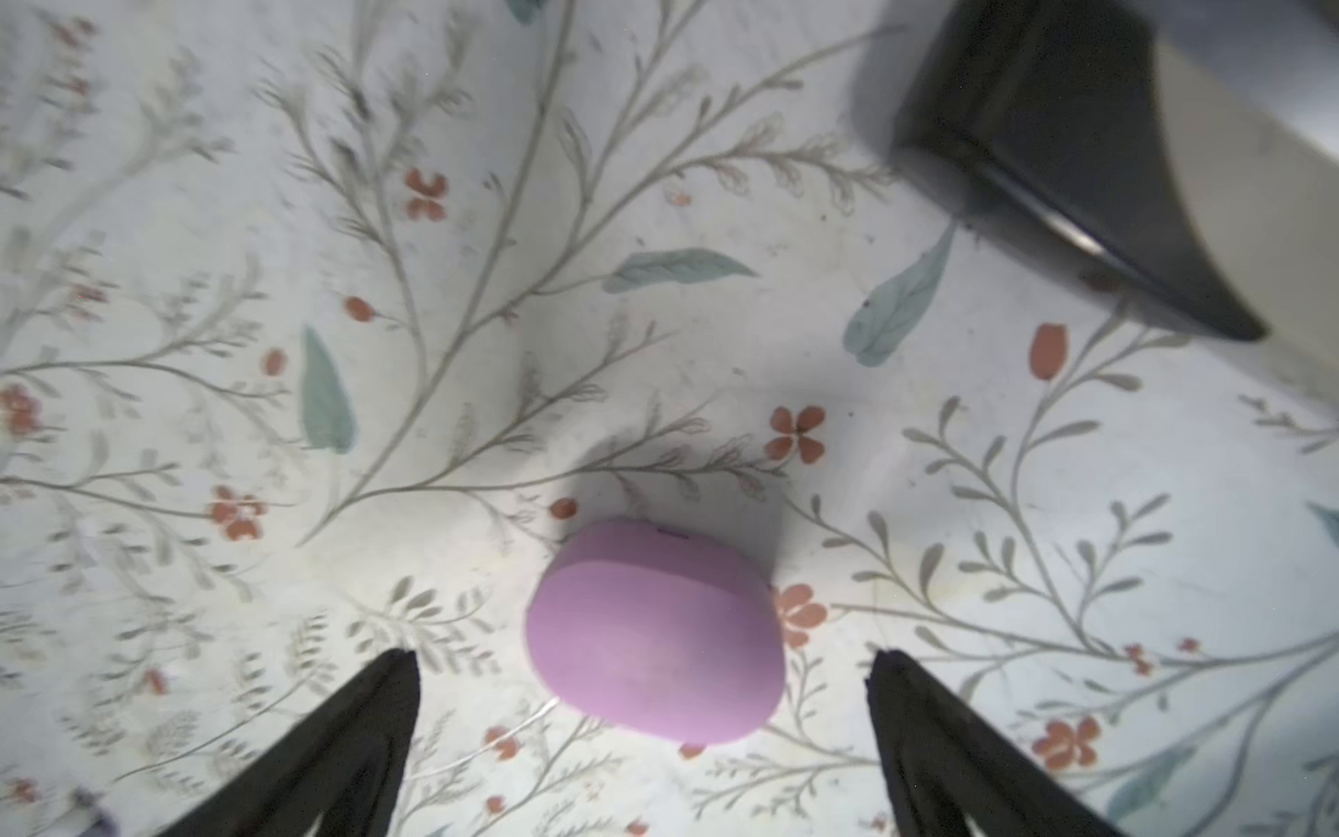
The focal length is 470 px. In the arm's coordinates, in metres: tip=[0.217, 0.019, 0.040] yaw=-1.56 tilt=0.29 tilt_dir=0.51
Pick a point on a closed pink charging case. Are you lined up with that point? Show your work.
Closed pink charging case: at (656, 630)
Where the gripper would land: (657, 650)
Gap right in the picture ~ -0.001 m
Gap up in the picture ~ 0.004 m
Picture right, in the arm's axes = (cos(yaw), sin(yaw)) = (cos(-1.56), sin(-1.56)) = (0.011, -1.000)
Picture up, in the arm's axes = (-sin(yaw), cos(yaw)) = (1.000, 0.011)
Move = gap right * picture right + gap up * picture up = -0.001 * (0.011, -1.000) + 0.004 * (1.000, 0.011) = (0.004, 0.001) m
Goal = tip + move = (0.217, 0.019) + (0.004, 0.001) = (0.221, 0.020) m
Distance to move = sqrt(0.004**2 + 0.001**2) = 0.004 m
Lined up (within 0.02 m)? 0.004 < 0.02, so yes
